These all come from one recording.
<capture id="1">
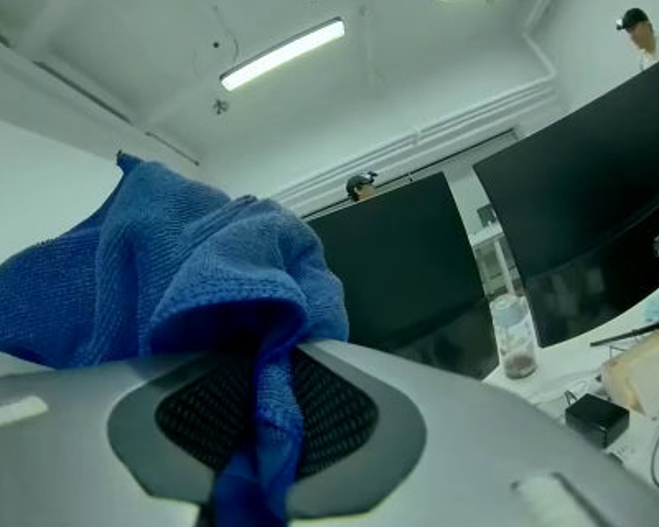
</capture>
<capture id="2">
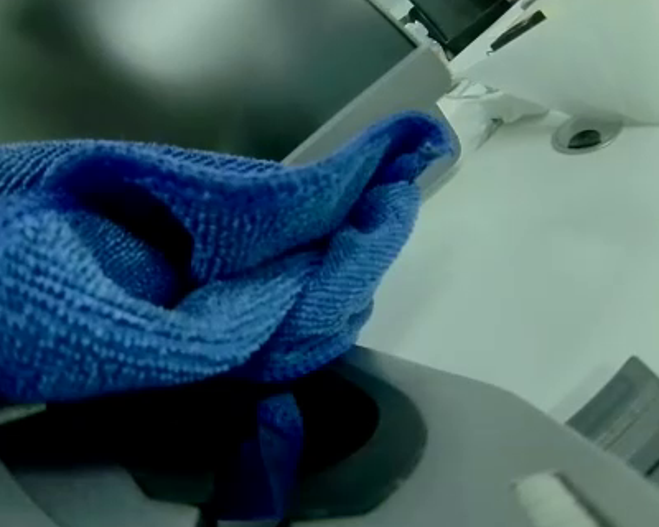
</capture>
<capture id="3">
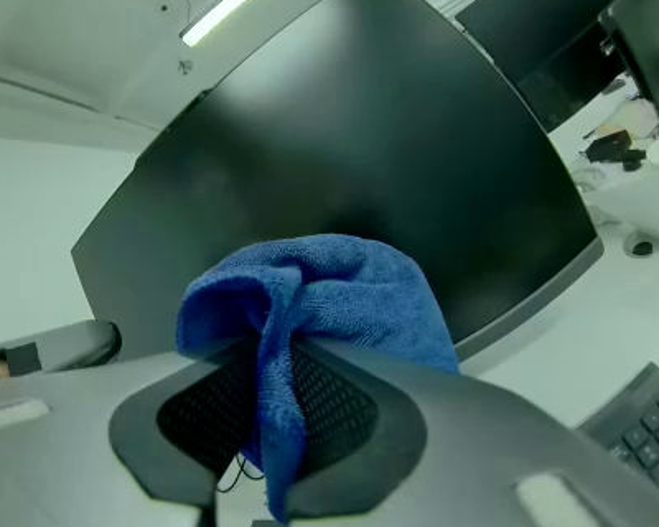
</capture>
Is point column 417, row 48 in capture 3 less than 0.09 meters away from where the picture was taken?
Nope
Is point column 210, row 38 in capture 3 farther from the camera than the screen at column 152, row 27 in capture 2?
Yep
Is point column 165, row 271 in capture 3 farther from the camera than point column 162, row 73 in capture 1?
Nope
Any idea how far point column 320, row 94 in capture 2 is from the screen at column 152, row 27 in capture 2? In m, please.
0.31
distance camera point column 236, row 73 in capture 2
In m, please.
0.28
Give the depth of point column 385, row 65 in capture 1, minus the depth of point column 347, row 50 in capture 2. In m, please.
2.29
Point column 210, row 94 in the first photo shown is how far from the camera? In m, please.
2.23
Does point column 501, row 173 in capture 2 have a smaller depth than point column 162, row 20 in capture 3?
Yep
